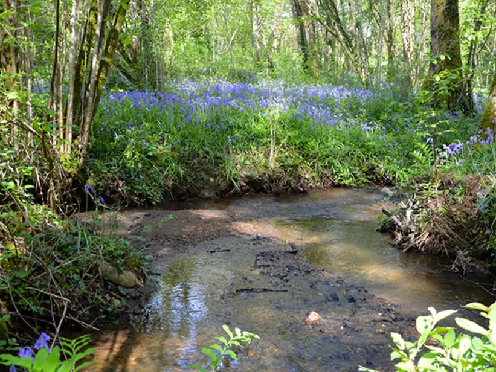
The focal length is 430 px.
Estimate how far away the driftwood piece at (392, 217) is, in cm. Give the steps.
Opposite edges: (381, 209), (402, 225)
Real size ≈ 32.1 cm
Size in the image = sqrt((402 - 381)^2 + (225 - 209)^2) = 26 px
Distance from the camera = focal length * real size / size in the image = 430 * 32.1 / 26 = 530.9 cm
